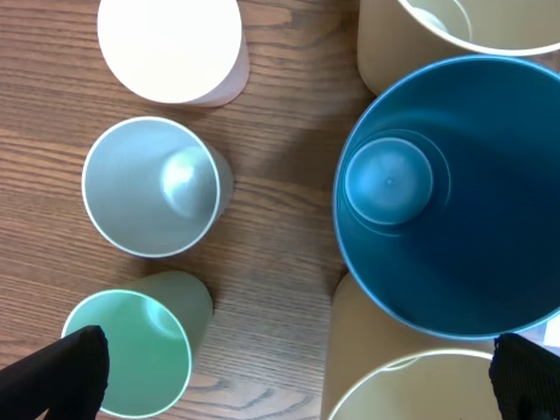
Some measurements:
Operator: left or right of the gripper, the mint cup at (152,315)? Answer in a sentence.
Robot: To center on the mint cup at (152,315), the arm must translate left.
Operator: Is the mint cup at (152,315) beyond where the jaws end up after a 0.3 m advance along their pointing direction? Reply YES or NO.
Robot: NO
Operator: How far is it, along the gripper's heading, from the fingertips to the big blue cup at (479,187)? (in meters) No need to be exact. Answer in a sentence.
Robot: The gripper's remaining advance to be level with the big blue cup at (479,187) is 0.13 m.
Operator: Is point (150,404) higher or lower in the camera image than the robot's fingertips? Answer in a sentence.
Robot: Point (150,404) is lower in the camera image.
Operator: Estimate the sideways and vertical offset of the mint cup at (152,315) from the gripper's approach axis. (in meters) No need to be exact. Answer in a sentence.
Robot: In the gripper's own frame, pointing the fingers straight at the mint cup at (152,315) calls for a shift of 0.12 m left and 0.14 m down.
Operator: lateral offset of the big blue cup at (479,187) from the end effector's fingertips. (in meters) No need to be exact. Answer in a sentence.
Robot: Lining my fingers up with the big blue cup at (479,187) takes a sideways move of 0.10 m right.
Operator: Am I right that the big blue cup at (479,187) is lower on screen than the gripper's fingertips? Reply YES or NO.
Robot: NO.
